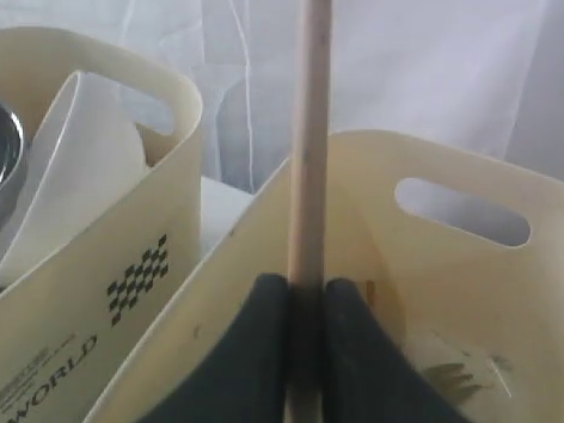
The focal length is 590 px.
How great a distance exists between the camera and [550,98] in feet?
1.296

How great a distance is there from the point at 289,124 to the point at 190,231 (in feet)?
0.601

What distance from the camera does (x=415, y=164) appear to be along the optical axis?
0.339 meters

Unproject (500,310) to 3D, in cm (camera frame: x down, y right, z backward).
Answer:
(6.2, 13.8, -37.5)

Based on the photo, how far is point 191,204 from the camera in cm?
36.9

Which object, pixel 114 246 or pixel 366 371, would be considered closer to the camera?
pixel 366 371

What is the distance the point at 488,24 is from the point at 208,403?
0.367 metres

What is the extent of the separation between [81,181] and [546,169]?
1.077 feet

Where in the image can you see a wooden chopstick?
(311, 78)

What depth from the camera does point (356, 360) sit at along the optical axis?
8.3cm

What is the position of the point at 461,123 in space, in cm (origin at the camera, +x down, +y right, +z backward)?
(-6.7, 13.7, -44.0)

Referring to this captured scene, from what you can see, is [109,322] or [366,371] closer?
[366,371]

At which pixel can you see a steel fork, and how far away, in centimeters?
(451, 379), 38.6 centimeters

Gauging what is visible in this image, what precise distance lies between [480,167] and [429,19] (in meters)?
0.133

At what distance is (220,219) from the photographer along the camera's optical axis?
1.722ft

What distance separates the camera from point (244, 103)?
53.6 cm

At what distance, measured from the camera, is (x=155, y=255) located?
350 millimetres

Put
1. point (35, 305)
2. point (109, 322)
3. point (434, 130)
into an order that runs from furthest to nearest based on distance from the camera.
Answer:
point (434, 130), point (109, 322), point (35, 305)

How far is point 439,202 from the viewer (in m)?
0.490
